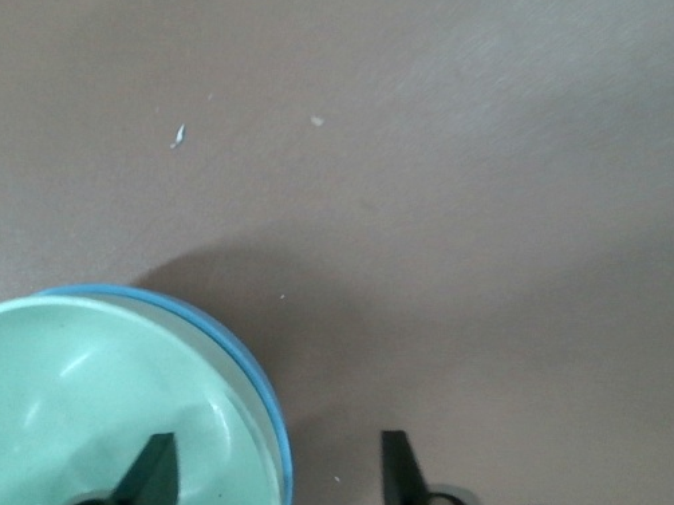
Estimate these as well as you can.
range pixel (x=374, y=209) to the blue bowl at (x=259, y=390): 8.6 cm
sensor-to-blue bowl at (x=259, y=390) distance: 16.3 cm
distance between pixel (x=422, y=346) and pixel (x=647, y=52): 13.9 cm
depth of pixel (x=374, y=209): 20.9 cm
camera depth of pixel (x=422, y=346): 21.2 cm
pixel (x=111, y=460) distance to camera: 19.4 cm
